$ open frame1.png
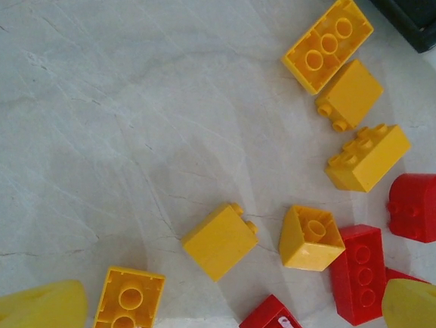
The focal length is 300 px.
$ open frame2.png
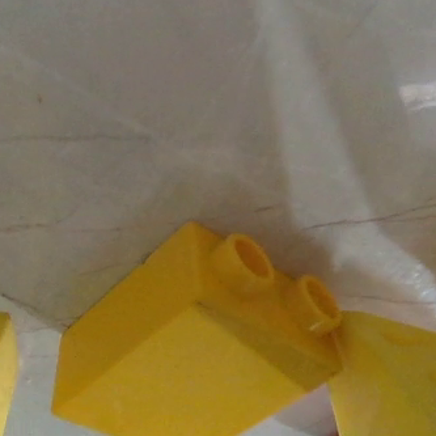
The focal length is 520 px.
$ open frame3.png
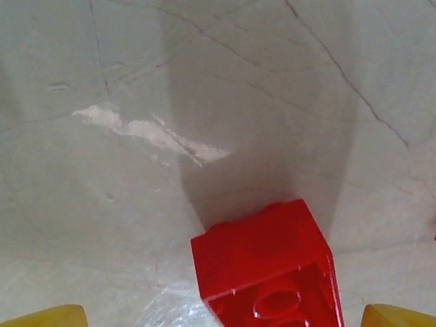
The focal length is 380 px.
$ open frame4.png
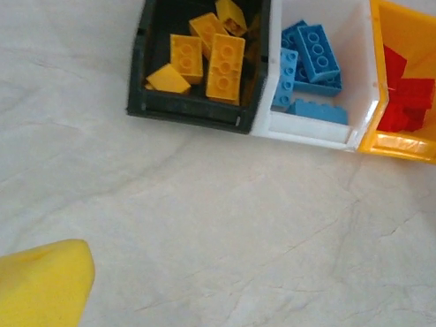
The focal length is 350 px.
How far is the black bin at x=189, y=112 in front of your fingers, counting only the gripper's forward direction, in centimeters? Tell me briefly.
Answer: Something like 23.4 cm.
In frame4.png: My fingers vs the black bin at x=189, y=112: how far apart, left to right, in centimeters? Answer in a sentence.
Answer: My estimate is 7.0 cm left.
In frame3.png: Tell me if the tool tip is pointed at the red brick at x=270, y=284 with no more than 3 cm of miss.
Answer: yes
